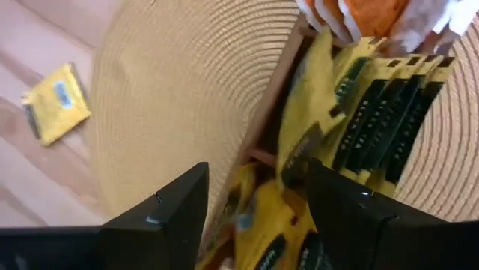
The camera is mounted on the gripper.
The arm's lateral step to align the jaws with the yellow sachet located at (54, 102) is 7.8 inches to the left.
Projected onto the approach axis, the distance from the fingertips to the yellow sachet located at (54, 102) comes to 5.7 inches.
